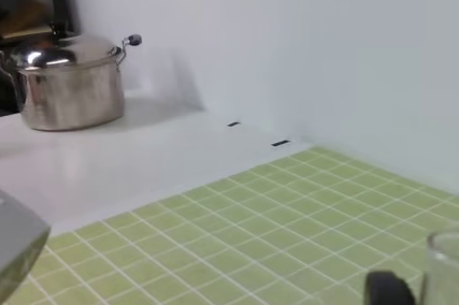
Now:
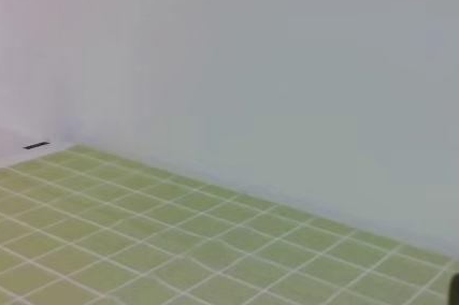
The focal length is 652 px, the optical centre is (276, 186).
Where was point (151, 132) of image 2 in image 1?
[379, 140]
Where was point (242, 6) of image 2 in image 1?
out of view
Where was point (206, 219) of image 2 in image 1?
[430, 216]
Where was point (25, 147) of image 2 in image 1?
[273, 144]
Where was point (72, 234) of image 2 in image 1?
[331, 221]
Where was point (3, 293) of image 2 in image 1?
[297, 261]
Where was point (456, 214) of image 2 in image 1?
out of view
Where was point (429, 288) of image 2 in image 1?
out of view
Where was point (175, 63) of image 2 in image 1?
[406, 89]
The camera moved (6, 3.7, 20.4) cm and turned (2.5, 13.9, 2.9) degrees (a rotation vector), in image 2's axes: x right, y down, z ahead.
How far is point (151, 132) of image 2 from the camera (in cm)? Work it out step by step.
Match in image 1: (379, 140)
Lens distortion: small
Without the rotation = (379, 140) rotated by (-2.5, -13.9, -2.9) degrees = (218, 168)
Parallax in x = 218 - 151 = 67 px
Pixels from centre = 218 - 276 = -58 px
Depth = (focal length · move right - pixels from centre · move ahead) / parallax = (652 · 6 - (-58) · 20.4) / 67 = (3912 - (-1183.2)) / 67 = 5095.2 / 67 = 76.0 cm
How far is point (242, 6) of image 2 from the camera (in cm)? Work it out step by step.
Match in image 1: out of view, so can't triangulate
Estimated depth ≈ 62.4 cm
